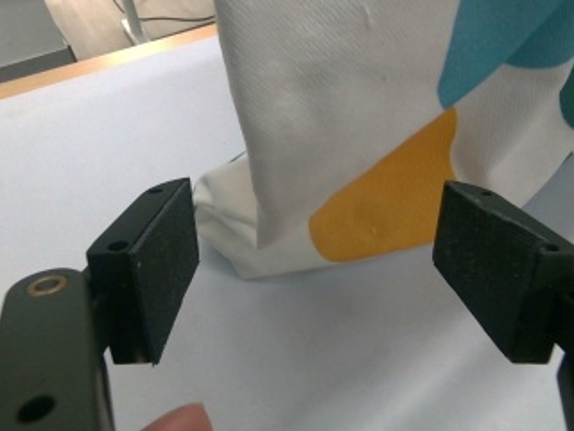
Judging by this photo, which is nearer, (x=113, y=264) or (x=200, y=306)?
(x=113, y=264)

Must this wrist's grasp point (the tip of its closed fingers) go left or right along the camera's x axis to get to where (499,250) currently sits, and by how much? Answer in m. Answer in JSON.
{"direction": "right", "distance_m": 0.037}

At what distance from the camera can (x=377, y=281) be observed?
234mm

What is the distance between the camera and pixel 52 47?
1.456 m

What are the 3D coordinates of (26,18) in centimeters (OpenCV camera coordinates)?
(-90.9, -68.4, 135.5)

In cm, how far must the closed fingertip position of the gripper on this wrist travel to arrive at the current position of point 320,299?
12.4

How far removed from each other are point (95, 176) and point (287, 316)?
0.176 m

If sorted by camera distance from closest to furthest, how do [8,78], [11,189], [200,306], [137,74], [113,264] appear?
[113,264] < [200,306] < [11,189] < [137,74] < [8,78]

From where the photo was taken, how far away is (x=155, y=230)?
86 mm

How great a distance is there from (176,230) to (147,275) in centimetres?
2.0

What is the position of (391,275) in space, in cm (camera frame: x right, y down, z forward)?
(6.4, 3.7, 23.6)

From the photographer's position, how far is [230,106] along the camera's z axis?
33.6 centimetres

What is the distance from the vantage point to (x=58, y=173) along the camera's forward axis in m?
0.286

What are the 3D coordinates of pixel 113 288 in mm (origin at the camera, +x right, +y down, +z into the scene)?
(-34, 14, 77)

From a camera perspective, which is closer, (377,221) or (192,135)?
(377,221)

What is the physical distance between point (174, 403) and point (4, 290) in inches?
4.95

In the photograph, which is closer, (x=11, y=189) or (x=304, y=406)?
(x=304, y=406)

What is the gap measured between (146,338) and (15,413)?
1.24 inches

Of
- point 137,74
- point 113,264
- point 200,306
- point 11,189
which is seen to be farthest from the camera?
point 137,74

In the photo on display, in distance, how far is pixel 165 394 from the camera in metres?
0.193

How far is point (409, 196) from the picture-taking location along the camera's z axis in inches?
7.95

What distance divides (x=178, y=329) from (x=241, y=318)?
0.035m

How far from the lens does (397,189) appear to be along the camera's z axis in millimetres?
199

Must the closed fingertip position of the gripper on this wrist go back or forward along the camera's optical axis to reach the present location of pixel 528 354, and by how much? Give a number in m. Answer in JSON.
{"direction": "back", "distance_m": 0.029}

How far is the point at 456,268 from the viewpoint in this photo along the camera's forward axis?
0.343 feet

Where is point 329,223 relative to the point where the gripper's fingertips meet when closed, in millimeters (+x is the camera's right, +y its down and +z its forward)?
(11, 2, 93)

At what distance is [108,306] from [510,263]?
8.4 cm
